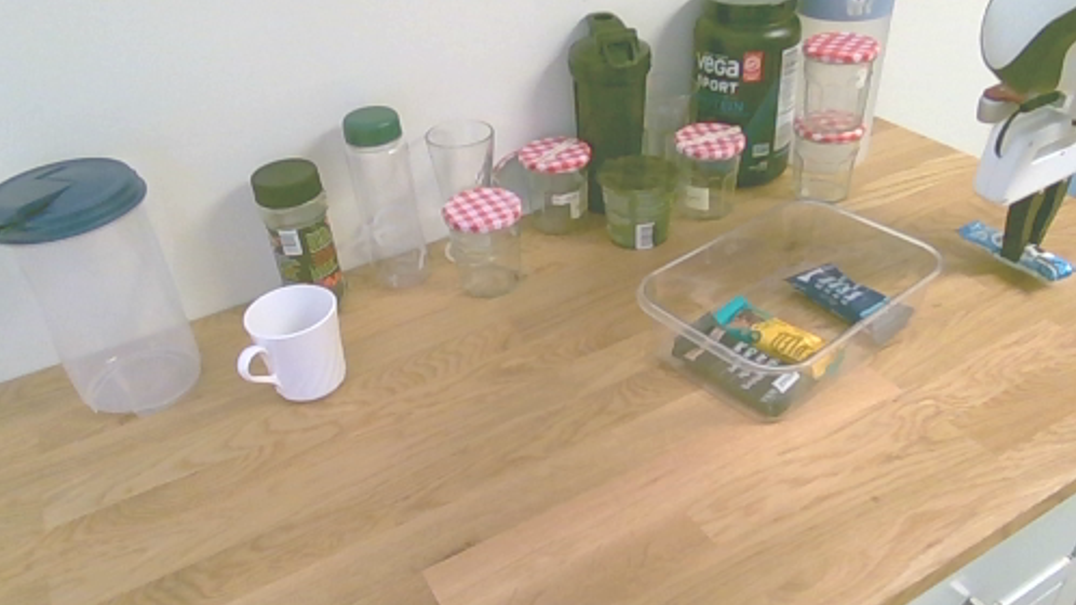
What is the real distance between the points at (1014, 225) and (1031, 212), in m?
0.028
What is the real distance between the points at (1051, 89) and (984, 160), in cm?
12.1
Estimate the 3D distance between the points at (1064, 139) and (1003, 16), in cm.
19.4
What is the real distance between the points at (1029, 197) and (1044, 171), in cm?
4.5
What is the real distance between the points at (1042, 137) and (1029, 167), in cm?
2.9
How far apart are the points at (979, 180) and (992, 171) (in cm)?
1.5
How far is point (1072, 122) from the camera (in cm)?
76.0
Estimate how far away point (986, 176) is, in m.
0.772
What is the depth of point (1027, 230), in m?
0.843
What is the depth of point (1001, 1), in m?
0.648
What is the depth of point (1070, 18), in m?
0.581
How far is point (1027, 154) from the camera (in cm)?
74.9
